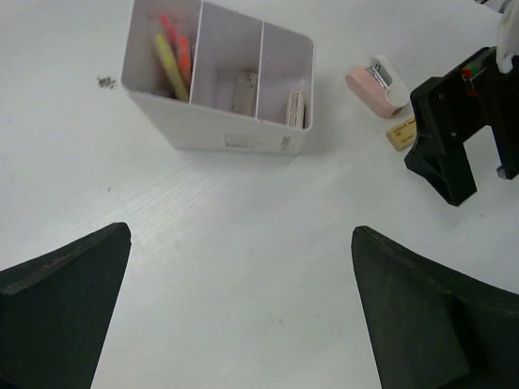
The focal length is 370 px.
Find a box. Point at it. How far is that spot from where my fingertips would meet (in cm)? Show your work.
Where the fingertips would meet: at (238, 231), depth ~ 14.9 cm
Box: at (233, 43), depth ~ 34.9 cm
Forward = object depth - fingertip depth = 34.9 - 14.9 = 20.0 cm
Right of the fingertips ~ -1.2 cm
Down from the fingertips ~ -15.6 cm
Straight-line distance = sqrt(forward**2 + right**2 + down**2) = sqrt(20.0**2 + (-1.2)**2 + (-15.6)**2) = 25.4 cm
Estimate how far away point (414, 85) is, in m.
0.396
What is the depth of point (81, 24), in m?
0.426
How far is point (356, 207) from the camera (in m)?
0.369
